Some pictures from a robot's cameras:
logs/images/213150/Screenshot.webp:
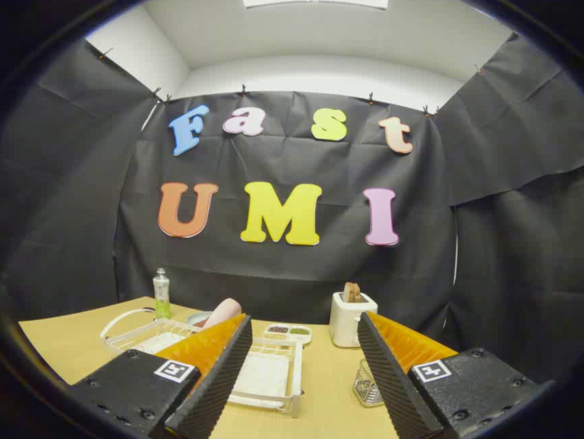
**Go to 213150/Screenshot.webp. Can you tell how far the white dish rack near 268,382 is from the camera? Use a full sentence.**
The camera is separated from the white dish rack near 268,382 by 12.7 inches.

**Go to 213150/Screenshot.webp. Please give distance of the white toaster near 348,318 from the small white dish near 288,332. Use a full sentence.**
A straight line from the white toaster near 348,318 to the small white dish near 288,332 would be 8.6 inches long.

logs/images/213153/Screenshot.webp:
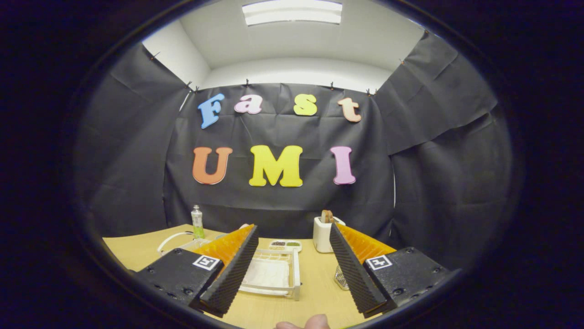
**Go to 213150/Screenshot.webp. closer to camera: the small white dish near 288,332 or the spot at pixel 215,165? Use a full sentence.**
Comparing how far the small white dish near 288,332 and the spot at pixel 215,165 are from the camera, the nearer is the small white dish near 288,332.

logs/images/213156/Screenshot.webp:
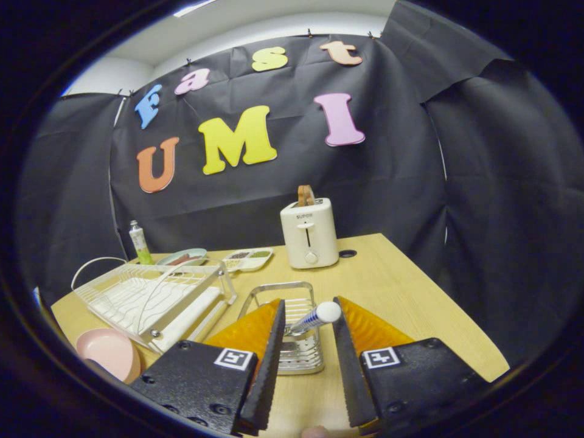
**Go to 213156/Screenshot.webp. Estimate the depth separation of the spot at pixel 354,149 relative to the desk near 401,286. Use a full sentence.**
Depth-wise, the spot at pixel 354,149 exceeds the desk near 401,286 by 15.8 inches.

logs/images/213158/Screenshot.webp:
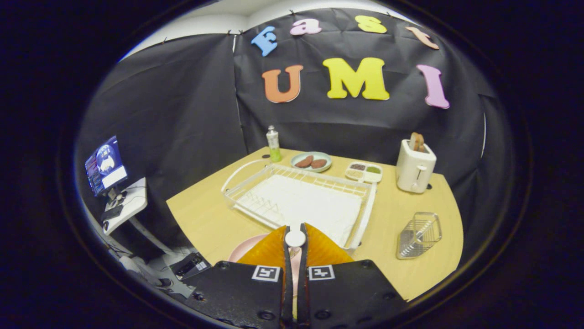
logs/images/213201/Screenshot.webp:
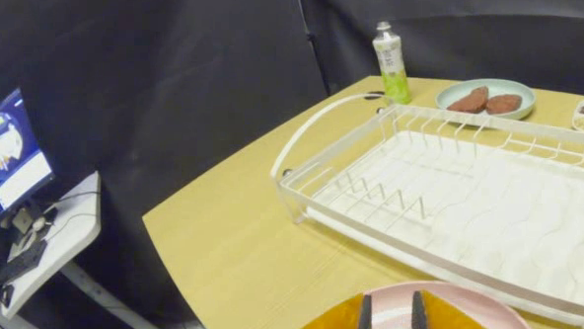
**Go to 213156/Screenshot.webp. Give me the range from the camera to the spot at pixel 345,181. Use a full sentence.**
The camera sees the spot at pixel 345,181 at a depth of 27.9 inches.

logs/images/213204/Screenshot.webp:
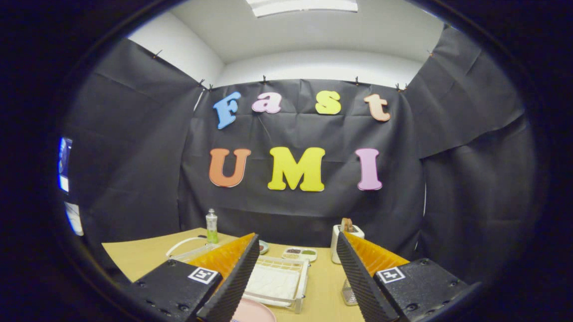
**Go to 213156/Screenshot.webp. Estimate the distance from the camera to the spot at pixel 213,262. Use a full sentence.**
The z-distance from the camera to the spot at pixel 213,262 is 24.3 inches.

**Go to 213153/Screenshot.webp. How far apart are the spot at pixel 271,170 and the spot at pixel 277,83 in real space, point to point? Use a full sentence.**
The distance from the spot at pixel 271,170 to the spot at pixel 277,83 is 34.5 inches.

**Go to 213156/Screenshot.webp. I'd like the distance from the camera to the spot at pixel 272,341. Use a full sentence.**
Seen from the camera, the spot at pixel 272,341 lies at a depth of 3.4 inches.

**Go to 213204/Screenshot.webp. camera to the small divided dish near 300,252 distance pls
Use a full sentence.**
The camera depth at the small divided dish near 300,252 is 24.6 inches.

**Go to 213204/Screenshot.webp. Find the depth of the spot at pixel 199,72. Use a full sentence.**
The spot at pixel 199,72 lies at roughly 52.8 inches from the camera.

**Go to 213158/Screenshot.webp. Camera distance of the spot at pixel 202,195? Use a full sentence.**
The camera depth at the spot at pixel 202,195 is 20.9 inches.

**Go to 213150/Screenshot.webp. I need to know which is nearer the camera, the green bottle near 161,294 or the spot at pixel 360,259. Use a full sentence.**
Of the green bottle near 161,294 and the spot at pixel 360,259, the shallower in depth is the green bottle near 161,294.

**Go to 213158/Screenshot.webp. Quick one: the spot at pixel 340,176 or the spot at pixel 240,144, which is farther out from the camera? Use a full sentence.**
In terms of distance to the camera, between the spot at pixel 240,144 and the spot at pixel 340,176 the larger belongs to the spot at pixel 240,144.

